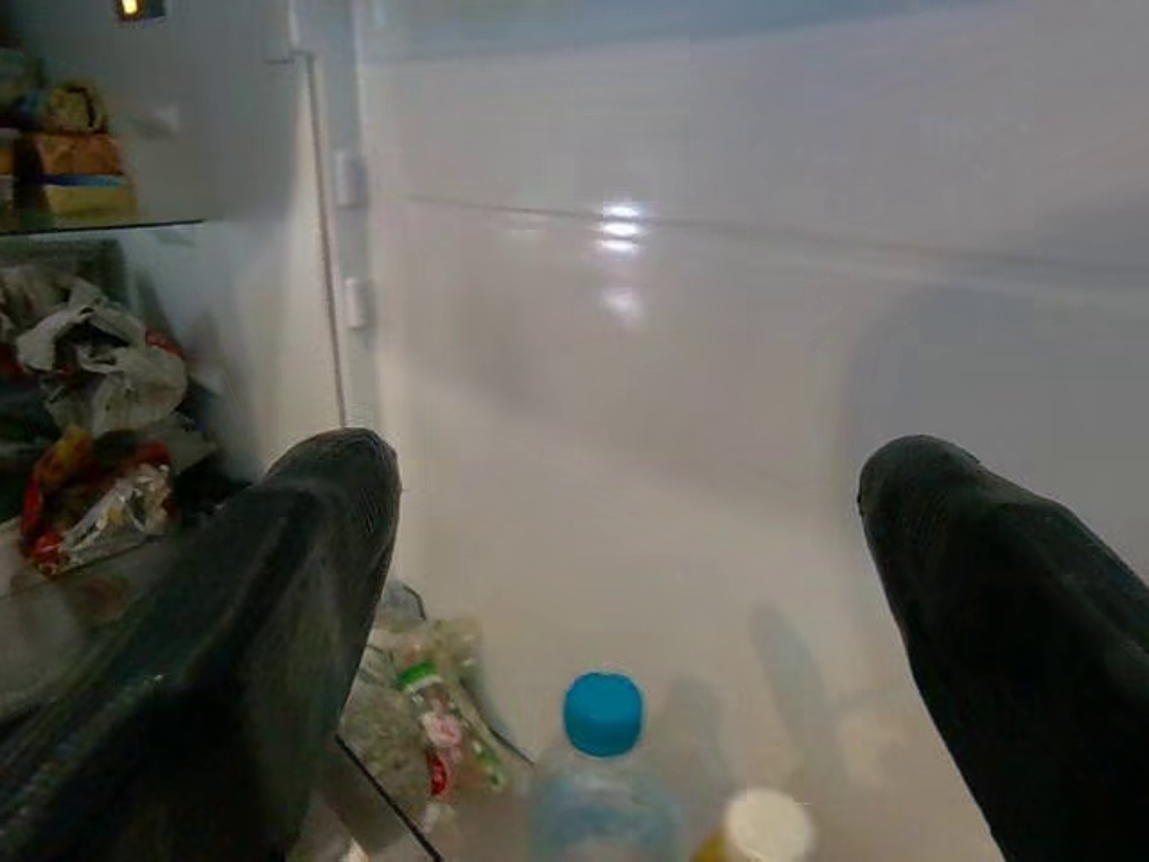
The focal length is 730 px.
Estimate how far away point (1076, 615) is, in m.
0.061
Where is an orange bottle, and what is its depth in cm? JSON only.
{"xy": [763, 828], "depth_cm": 23.8}
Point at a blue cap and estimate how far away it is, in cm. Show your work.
Position in the image: (602, 713)
Endpoints: (603, 672), (603, 758)
Size in pixels = 758 - 672 = 86 px
True size ≈ 3.0 cm
Distance from the camera = focal length * true size / size in pixels = 730 * 3.0 / 86 = 25.5 cm
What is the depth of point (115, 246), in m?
0.680
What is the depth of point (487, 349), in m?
0.439
